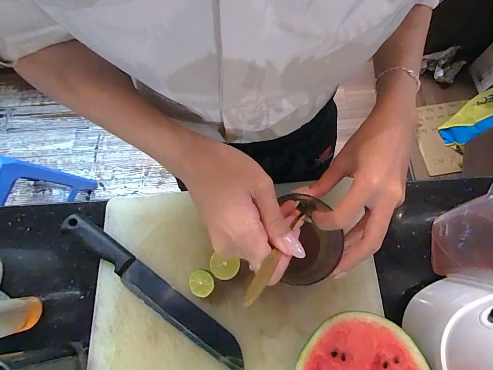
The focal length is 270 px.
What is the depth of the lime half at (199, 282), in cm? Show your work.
Edge pixels: (201, 269), (201, 298)
Actual span ≈ 4.1 cm
Span in the image = 298 - 269 = 29 px
Depth = focal length × actual span / span in the image = 270 × 4.1 / 29 = 38.2 cm
